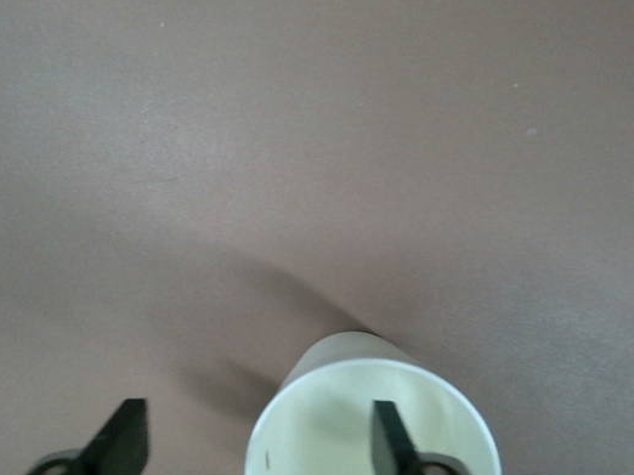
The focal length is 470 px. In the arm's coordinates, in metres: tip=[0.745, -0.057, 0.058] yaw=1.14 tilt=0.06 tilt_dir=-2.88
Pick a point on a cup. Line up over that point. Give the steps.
Cup: at (321, 469)
Going straight down, the gripper lands at: (258, 433)
Error right in the image ≈ 0.023 m
Error up in the image ≈ -0.033 m
Image right, in the arm's axes = (cos(yaw), sin(yaw)) = (cos(1.14), sin(1.14)) = (0.418, 0.909)
Image up, in the arm's axes = (-sin(yaw), cos(yaw)) = (-0.909, 0.418)
Move = error right × image right + error up × image up = 0.023 × (0.418, 0.909) + (-0.033) × (-0.909, 0.418) = (0.040, 0.007) m
Goal = tip + move = (0.745, -0.057) + (0.040, 0.007) = (0.785, -0.050) m
Length of the move = √(0.040² + 0.007²) = 0.041 m
Already lined up (within 0.02 m)? 0.041 ≥ 0.02, so no
